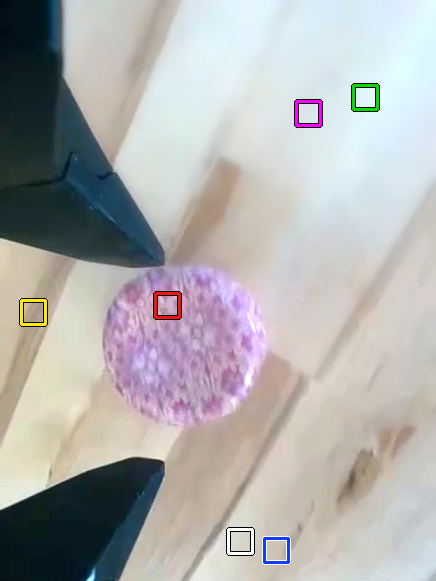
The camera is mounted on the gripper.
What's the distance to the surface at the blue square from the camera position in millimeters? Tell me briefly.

Roughly 181 mm from the viewpoint.

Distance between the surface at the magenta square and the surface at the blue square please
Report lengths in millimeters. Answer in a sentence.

My estimate is 200 mm.

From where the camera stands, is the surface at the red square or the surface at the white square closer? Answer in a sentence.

That would be the surface at the red square.

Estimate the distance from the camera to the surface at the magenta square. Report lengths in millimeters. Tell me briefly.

Depth: 164 mm.

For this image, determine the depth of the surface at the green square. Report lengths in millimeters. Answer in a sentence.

That's 159 mm.

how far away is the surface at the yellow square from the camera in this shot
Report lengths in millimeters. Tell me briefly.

Roughly 204 mm.

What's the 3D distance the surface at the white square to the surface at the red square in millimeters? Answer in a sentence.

I'd say 133 mm.

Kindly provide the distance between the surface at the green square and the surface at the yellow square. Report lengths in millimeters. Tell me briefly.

roughly 181 mm

